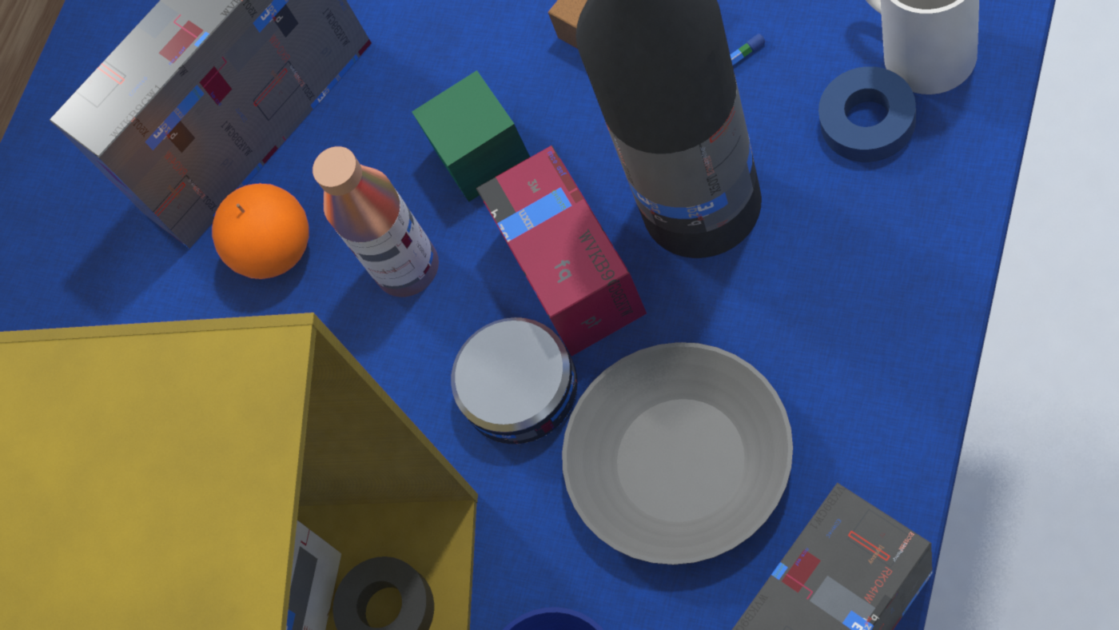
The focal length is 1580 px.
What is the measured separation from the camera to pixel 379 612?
42.30 inches

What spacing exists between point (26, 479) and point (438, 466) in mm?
289

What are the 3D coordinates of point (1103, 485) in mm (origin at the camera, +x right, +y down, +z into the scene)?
(655, 205, 1900)

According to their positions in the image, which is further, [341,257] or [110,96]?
[341,257]

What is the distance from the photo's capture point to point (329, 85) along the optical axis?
4.134 feet

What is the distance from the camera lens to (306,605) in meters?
1.044

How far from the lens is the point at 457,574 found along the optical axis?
42.24 inches

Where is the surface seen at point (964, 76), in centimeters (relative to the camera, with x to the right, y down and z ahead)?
(29.2, -17.2, 113.8)

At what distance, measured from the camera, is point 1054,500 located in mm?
1905

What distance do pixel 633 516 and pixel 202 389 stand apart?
35.5 centimetres

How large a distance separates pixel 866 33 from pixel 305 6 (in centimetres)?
42.0

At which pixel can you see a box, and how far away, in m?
(563,250), 1.080 m

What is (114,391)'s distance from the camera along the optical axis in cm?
82.1

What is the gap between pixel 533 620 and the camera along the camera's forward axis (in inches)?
37.51

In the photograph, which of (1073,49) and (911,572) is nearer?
(911,572)

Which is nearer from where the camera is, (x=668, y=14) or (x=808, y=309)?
(x=668, y=14)

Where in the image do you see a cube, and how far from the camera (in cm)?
[471, 133], 115.0 cm

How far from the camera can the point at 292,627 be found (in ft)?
3.359

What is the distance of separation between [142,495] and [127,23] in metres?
0.660
